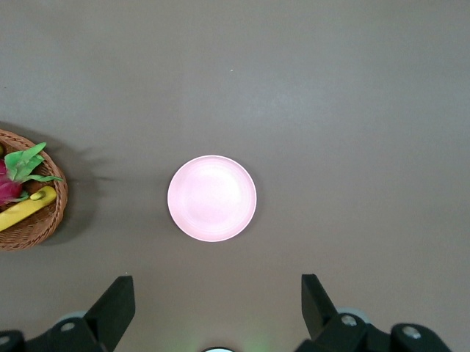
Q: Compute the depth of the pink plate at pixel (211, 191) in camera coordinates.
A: Approximately 64.7 cm
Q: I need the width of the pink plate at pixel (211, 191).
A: Approximately 19.6 cm
